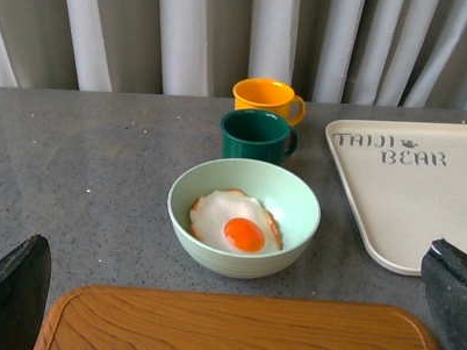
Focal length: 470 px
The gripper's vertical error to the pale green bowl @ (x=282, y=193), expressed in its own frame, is 0.18m down.
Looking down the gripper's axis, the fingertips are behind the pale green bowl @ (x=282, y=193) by 0.29m.
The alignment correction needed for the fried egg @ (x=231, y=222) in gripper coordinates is 0.03m to the right and 0.19m down.
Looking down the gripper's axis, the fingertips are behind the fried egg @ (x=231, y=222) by 0.25m.
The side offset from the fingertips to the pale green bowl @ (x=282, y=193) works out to 0.08m to the right.
